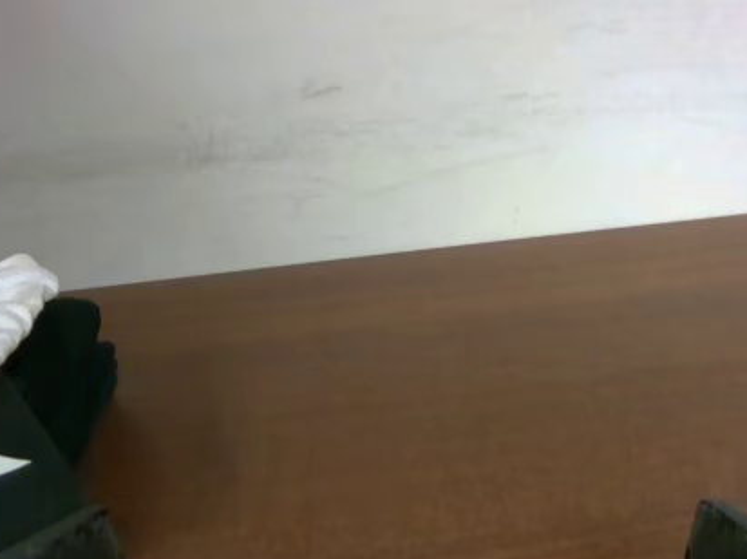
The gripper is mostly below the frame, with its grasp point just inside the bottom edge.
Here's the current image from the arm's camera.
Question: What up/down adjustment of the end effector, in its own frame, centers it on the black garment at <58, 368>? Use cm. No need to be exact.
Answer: down: 10 cm

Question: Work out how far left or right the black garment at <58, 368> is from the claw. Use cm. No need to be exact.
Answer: left: 21 cm

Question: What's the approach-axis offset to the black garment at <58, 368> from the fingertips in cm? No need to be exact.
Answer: 23 cm

